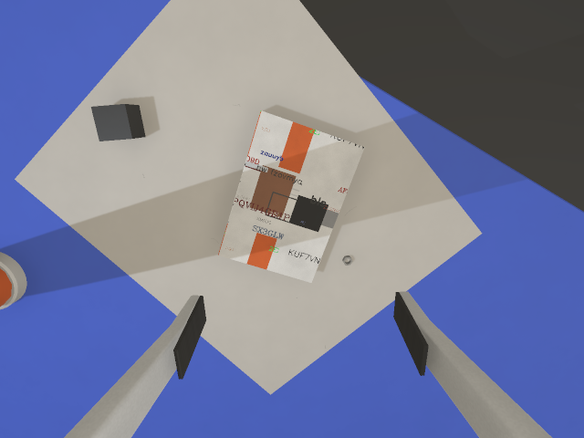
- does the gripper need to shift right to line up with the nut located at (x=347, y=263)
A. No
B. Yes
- B.
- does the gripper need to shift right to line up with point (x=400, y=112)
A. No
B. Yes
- B.
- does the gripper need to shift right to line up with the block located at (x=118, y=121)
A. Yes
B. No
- B.
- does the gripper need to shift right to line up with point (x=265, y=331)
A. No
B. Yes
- A.
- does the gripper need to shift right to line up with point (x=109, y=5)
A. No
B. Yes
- A.
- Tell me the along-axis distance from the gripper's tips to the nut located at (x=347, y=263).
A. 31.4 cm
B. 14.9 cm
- A.
